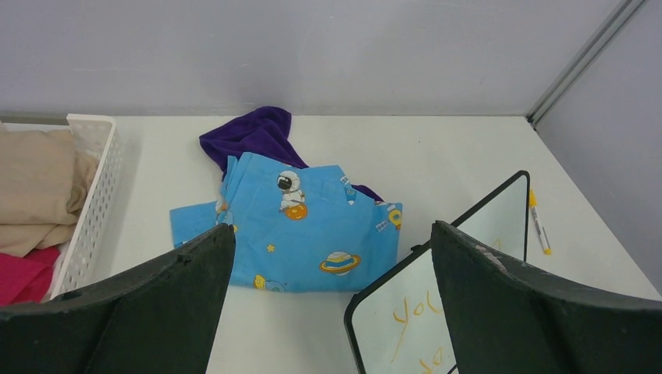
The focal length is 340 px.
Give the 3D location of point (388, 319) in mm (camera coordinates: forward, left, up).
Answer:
(311, -48, -122)

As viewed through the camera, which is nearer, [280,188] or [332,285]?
[332,285]

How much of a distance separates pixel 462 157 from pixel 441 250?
2.027 feet

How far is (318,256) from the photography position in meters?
0.477

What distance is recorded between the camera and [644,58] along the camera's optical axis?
2.113 ft

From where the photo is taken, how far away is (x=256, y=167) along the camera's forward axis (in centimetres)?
52.3

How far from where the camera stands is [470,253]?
10.5 cm

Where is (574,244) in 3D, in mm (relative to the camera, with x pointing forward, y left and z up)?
(615, -439, -104)

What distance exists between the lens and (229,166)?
53.1cm

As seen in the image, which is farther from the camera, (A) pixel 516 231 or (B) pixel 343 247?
(B) pixel 343 247

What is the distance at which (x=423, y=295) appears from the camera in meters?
0.337

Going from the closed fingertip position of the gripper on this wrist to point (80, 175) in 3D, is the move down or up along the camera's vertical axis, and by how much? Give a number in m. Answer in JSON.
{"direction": "up", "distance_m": 0.035}

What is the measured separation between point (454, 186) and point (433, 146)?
106 millimetres

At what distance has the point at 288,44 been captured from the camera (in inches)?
22.61

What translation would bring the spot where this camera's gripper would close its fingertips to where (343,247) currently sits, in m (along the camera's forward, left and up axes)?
(0.341, -0.012, -0.068)

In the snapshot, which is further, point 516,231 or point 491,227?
point 516,231

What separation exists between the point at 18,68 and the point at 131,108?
0.500 feet

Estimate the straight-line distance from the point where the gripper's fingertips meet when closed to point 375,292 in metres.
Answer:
0.162

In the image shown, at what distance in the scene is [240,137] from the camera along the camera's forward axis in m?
0.586

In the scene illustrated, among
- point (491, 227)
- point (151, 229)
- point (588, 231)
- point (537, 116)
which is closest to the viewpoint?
point (491, 227)

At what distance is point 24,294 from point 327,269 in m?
0.340

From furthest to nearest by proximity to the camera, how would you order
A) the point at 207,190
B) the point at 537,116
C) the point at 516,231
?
1. the point at 537,116
2. the point at 207,190
3. the point at 516,231

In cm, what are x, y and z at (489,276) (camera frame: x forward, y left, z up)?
(9.3, -4.2, -2.5)

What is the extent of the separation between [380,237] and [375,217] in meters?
0.034

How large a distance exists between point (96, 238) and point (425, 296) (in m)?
0.414

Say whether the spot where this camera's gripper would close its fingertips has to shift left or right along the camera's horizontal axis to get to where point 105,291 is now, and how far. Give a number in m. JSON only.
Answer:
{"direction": "left", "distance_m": 0.051}

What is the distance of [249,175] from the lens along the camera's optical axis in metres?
0.520
